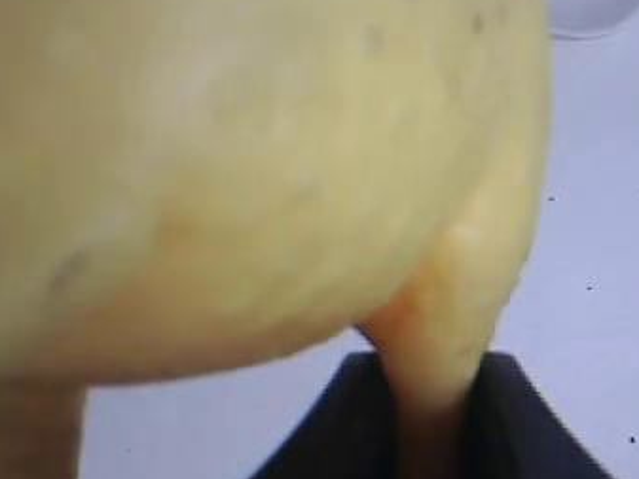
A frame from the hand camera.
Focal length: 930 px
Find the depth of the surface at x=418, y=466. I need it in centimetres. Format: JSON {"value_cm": 11}
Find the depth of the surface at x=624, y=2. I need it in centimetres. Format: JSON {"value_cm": 37}
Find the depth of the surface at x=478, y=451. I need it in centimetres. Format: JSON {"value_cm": 10}
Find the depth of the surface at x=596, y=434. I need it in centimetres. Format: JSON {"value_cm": 36}
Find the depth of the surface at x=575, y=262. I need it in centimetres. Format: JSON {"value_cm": 37}
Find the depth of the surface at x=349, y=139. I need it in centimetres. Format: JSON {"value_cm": 8}
